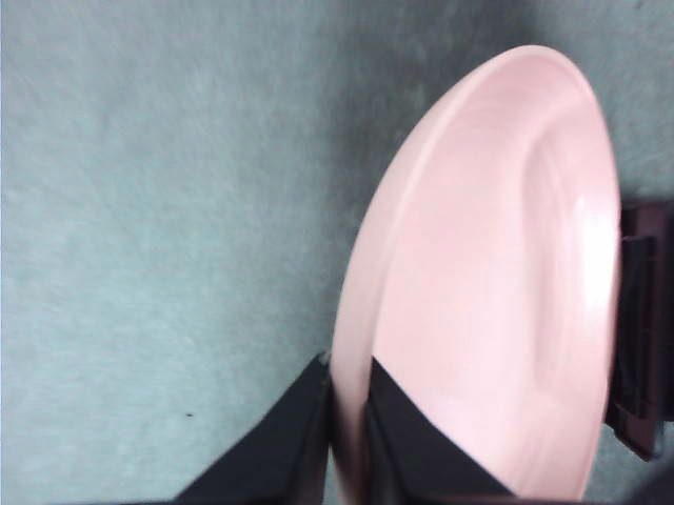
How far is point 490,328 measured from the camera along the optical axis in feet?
0.617

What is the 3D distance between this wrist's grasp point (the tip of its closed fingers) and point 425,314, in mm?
32

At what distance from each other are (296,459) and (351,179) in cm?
21.4

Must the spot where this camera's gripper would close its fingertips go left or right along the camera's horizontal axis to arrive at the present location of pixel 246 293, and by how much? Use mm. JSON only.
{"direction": "left", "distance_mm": 59}

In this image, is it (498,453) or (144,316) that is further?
(144,316)

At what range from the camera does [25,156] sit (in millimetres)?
284

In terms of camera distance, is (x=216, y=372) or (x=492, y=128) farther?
(x=216, y=372)

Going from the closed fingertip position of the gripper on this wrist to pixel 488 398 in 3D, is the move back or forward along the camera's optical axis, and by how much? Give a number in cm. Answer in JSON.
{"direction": "forward", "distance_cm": 6.7}

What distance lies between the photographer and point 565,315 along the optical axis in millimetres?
225

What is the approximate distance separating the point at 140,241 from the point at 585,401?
0.253 meters

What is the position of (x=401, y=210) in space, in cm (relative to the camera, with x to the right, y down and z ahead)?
(1.2, -0.9, 10.4)

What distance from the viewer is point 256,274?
281mm

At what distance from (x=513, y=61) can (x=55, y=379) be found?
0.297 metres

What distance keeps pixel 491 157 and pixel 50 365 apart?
27.7cm

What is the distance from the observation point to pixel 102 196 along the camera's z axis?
283 millimetres

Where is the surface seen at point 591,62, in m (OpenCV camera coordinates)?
(0.138, -0.107, 0.270)

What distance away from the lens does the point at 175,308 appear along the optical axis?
284 mm

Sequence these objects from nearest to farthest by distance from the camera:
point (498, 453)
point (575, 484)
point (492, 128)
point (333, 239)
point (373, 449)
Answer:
point (373, 449)
point (492, 128)
point (498, 453)
point (575, 484)
point (333, 239)

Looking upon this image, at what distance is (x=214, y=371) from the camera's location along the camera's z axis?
0.283 m

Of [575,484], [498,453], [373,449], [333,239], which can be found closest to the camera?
[373,449]

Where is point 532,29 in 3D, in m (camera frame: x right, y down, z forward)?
(0.106, -0.126, 0.271)

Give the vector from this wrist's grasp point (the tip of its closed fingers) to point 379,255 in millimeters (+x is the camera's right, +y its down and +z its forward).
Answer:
(6, -29, -21)

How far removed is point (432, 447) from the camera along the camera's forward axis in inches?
3.14

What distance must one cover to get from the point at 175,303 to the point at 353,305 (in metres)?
0.208

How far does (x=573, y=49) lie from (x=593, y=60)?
0.042ft

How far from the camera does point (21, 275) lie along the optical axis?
0.286 m

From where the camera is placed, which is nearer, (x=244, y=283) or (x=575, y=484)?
(x=575, y=484)
